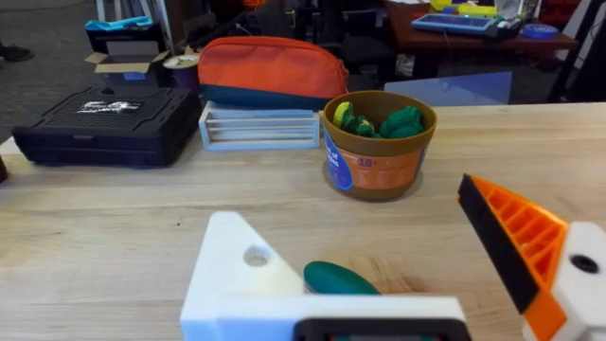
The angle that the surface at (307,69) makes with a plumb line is 34 deg.
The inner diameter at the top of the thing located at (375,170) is 134 mm.
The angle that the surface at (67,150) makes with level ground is 89 deg.
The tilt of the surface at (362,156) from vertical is 6 deg.
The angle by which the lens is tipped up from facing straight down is 55 deg.
